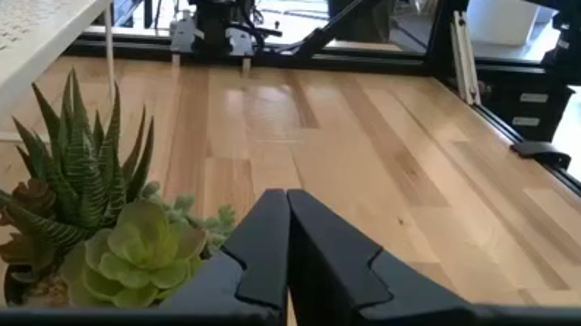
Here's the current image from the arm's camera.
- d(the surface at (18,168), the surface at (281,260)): 447 mm
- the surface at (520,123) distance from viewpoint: 876 mm
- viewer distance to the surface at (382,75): 813 mm
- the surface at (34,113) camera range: 536 mm
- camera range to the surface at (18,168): 435 mm
